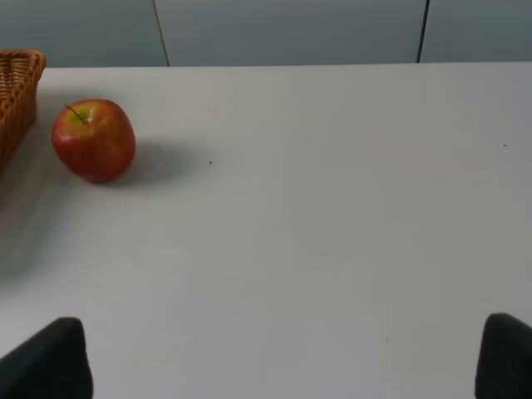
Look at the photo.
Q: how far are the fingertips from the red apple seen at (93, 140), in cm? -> approx 41.6 centimeters
